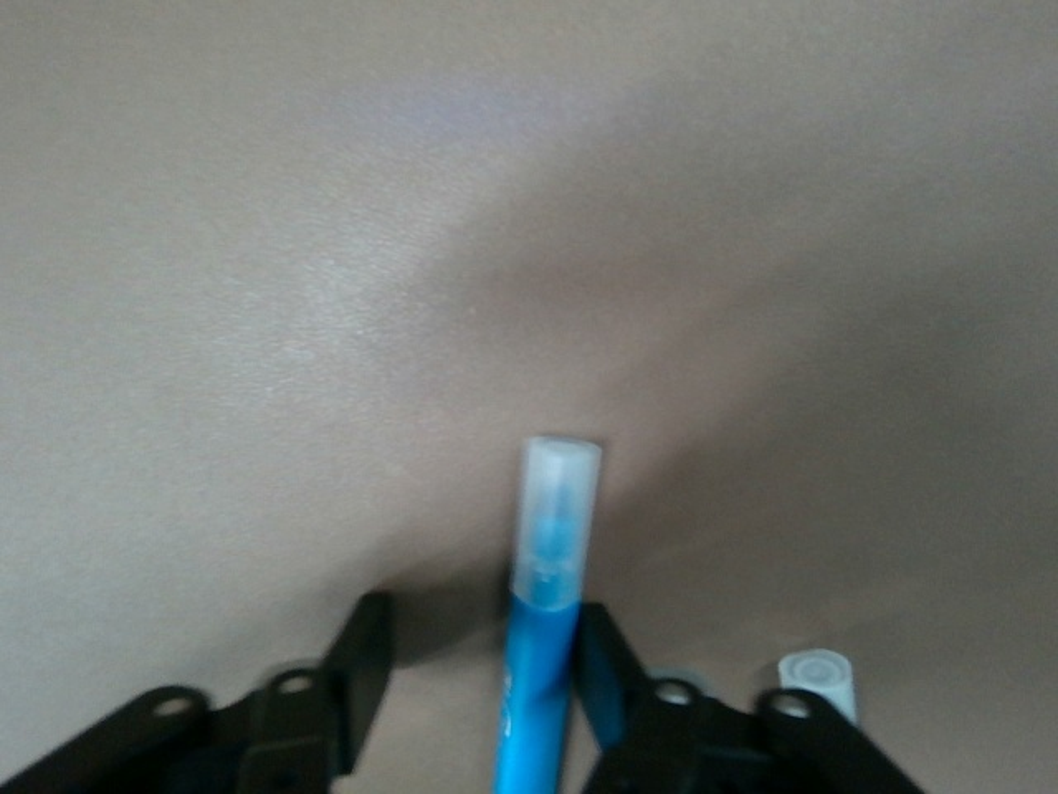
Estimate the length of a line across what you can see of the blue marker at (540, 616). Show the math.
Real size: about 1.5 cm
Edge pixels: (510, 613), (576, 621)
Size in the image = sqrt((576 - 510)^2 + (621 - 613)^2) = 66 px
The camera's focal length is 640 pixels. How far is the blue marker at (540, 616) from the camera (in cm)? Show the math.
Distance from the camera = focal length * real size / size in the image = 640 * 1.5 / 66 = 14.5 cm
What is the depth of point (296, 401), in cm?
14.7
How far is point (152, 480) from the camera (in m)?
0.15
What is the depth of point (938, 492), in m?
0.14
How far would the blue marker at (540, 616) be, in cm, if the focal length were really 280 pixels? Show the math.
Distance from the camera = focal length * real size / size in the image = 280 * 1.5 / 66 = 6.4 cm
